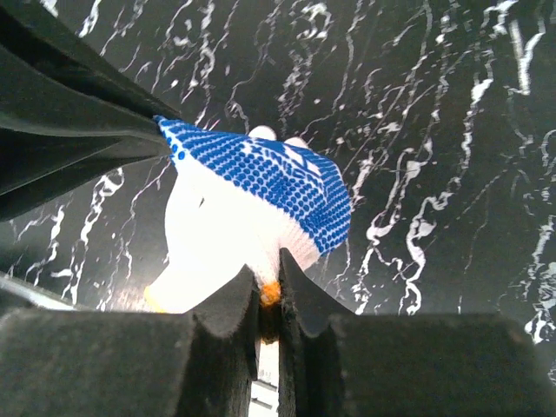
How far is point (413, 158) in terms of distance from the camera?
350 millimetres

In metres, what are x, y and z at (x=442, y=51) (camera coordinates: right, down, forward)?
(0.173, -0.170, 0.356)

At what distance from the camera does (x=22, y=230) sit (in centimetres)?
36.6

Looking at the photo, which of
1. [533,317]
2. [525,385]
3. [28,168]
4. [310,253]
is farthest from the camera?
[533,317]

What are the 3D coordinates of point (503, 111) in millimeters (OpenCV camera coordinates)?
(233, -104, 349)

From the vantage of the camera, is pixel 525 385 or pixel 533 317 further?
pixel 533 317

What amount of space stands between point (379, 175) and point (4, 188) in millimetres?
310

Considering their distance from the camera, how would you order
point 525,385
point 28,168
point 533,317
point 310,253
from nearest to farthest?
point 525,385
point 28,168
point 310,253
point 533,317

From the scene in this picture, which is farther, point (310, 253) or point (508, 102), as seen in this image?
point (508, 102)

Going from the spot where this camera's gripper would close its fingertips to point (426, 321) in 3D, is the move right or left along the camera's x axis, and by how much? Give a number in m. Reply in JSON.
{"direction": "right", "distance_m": 0.017}

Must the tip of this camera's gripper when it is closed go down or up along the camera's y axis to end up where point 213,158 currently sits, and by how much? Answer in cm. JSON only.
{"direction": "up", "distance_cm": 4.2}

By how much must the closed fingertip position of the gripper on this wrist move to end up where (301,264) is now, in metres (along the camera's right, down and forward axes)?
(0.013, 0.006, 0.015)

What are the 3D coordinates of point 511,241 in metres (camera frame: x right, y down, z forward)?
(0.234, 0.029, 0.339)

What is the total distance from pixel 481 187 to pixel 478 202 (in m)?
0.017

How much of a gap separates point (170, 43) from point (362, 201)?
27.1 cm

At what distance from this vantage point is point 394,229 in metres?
0.346

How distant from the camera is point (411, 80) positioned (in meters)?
0.356

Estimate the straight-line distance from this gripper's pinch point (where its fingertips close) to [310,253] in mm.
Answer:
26

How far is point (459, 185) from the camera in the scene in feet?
1.133

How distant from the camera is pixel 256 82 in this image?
36.4 centimetres

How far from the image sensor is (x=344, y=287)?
34.4cm

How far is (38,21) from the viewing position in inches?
3.54

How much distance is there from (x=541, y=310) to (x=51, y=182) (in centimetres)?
41.7

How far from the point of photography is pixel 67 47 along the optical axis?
9.8 cm

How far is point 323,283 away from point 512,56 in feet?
1.012

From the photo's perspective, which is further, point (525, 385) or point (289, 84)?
point (289, 84)

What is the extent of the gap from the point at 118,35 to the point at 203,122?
14.2cm
